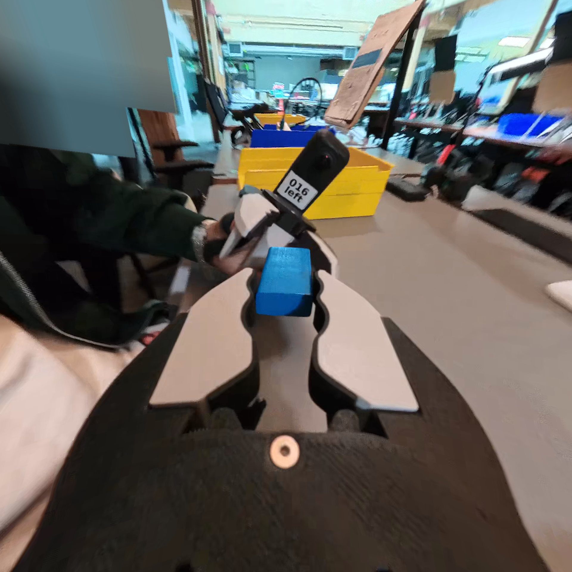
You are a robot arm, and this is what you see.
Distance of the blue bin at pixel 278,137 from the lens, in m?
0.800

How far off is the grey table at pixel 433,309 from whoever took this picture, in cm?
29.5

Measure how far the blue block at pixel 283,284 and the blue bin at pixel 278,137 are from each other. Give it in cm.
83.4

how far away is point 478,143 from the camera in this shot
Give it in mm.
2392

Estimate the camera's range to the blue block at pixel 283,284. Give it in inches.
5.0

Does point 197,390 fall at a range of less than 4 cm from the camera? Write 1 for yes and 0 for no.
0

